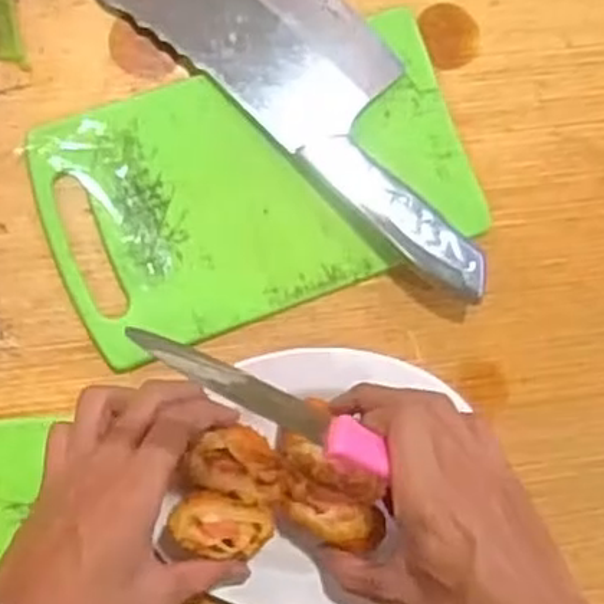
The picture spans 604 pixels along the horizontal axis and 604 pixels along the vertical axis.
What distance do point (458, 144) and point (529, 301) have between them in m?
0.100

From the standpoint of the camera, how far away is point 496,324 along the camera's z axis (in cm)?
53.7

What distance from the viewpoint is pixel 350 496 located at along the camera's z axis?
0.458m

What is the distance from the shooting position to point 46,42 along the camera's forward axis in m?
0.503

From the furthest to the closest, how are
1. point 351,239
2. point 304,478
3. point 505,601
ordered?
point 351,239 > point 304,478 > point 505,601

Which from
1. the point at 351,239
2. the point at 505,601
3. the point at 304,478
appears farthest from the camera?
the point at 351,239

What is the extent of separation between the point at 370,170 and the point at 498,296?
0.107 meters

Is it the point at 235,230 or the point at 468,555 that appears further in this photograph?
the point at 235,230

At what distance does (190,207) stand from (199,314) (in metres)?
0.059

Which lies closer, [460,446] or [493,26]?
[460,446]

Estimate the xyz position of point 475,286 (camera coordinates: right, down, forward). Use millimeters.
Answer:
(94, -8, 506)

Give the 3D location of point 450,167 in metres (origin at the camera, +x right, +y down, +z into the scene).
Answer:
(0.084, -0.076, 0.533)

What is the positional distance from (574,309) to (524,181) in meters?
0.081

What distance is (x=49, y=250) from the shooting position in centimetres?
48.8

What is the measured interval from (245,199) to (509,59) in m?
0.181

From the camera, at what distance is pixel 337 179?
51.6 cm

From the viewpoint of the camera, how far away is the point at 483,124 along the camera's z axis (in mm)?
549

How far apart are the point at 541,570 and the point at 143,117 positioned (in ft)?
1.015

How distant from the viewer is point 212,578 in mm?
438

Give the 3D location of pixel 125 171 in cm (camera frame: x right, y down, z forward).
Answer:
(-9.6, -7.1, 49.7)

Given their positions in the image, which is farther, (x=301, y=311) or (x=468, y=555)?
(x=301, y=311)

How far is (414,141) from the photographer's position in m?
0.532

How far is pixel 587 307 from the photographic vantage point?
54.8 cm
